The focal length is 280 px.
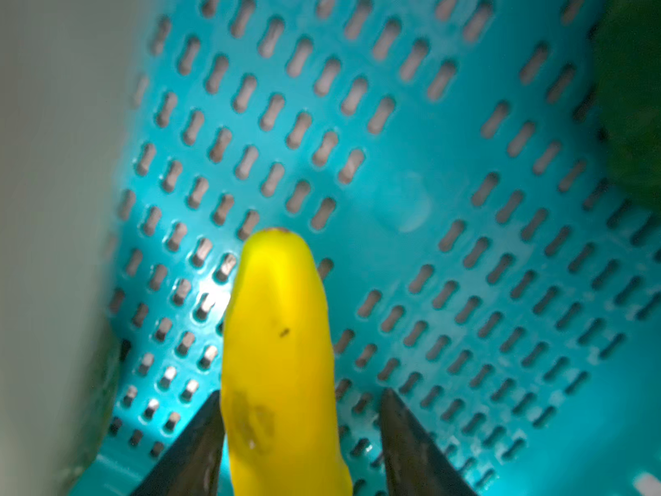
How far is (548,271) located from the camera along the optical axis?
0.300ft

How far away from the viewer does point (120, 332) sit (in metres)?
0.091

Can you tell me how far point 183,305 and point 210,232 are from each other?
0.087ft

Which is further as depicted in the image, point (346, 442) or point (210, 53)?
point (346, 442)

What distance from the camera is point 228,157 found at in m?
0.080

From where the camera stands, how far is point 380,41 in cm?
7.6

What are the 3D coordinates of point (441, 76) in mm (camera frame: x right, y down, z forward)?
(30, -44, 78)

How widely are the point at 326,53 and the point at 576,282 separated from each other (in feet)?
0.321

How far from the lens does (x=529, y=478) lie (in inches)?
4.25

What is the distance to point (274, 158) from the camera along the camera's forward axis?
0.265 ft

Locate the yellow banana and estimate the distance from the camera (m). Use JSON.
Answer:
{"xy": [276, 321], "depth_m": 0.070}

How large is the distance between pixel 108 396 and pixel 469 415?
0.127m

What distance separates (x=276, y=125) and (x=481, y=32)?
0.059 metres

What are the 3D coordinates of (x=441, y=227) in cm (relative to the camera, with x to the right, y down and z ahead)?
(3.3, -0.6, 8.7)

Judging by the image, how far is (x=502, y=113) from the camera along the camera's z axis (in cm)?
8.1

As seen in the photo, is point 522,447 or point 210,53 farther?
point 522,447

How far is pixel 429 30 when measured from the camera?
76mm
